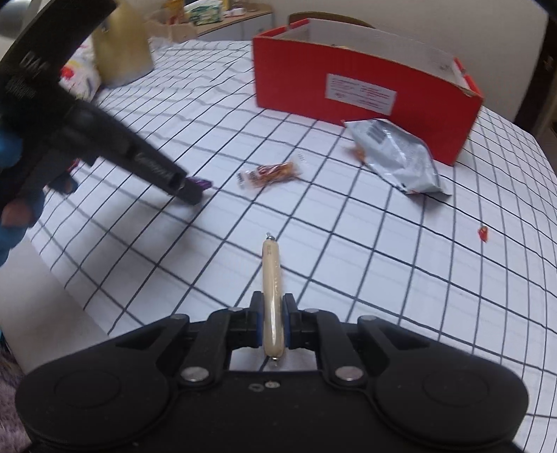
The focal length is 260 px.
Give me the depth of the sausage stick near 272,279.
[a] 64 millimeters [b] 632 millimeters [c] 137 millimeters [d] 295 millimeters
c
How much more depth does pixel 387,61 have than pixel 271,281?
[a] 79 millimeters [b] 44 millimeters
a
Could you estimate how far the red box near 349,79 is from the camera?
[a] 370 millimeters [b] 254 millimeters
b
Does pixel 99,318 sit beyond the 300 millimeters mark from the camera?
[a] No [b] Yes
a
distance from pixel 420,71 to the sausage stick near 272,279?
[a] 149 millimeters [b] 420 millimeters [c] 250 millimeters
c
What distance is pixel 422,86 from the camera at?
[a] 217 millimeters [b] 414 millimeters
a
Between pixel 420,71 and pixel 191,42, what's closest to the camera?
[a] pixel 420,71 [b] pixel 191,42
a
